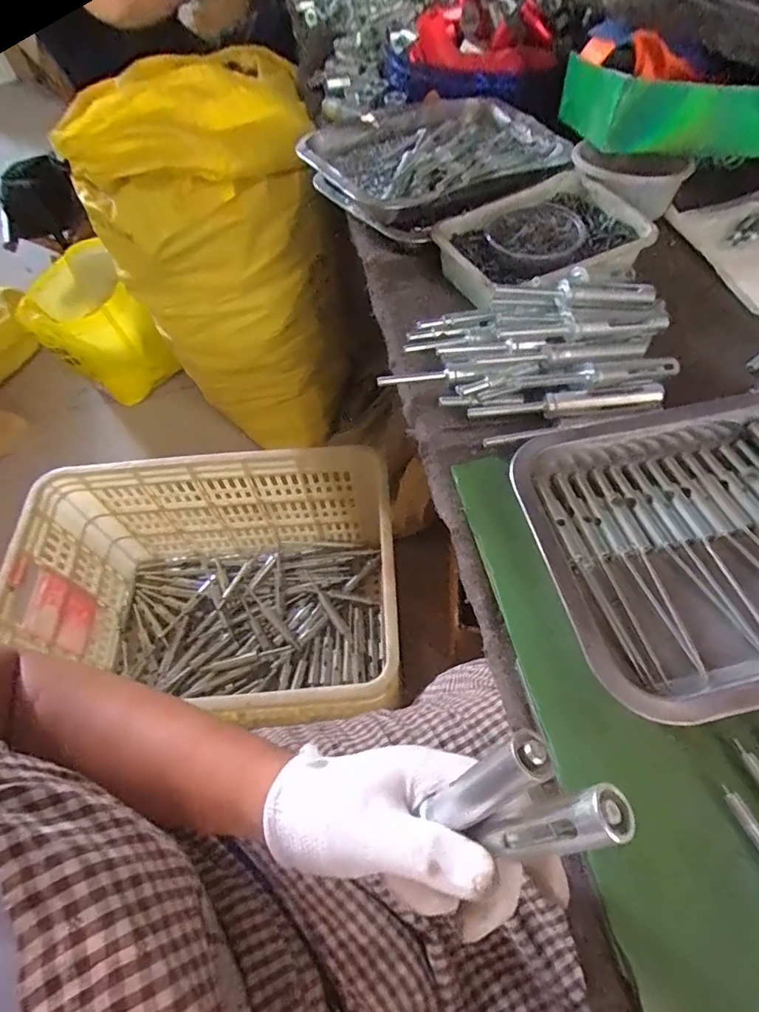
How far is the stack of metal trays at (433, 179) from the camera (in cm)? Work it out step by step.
Opposite edges: (322, 193), (565, 139)
Real span ≈ 26.5 cm
Span in pixels = √((565 - 322)² + (193 - 139)²) = 249 px
Focal length ≈ 510 px
Depth = focal length × real span / span in pixels = 510 × 26.5 / 249 = 54.3 cm
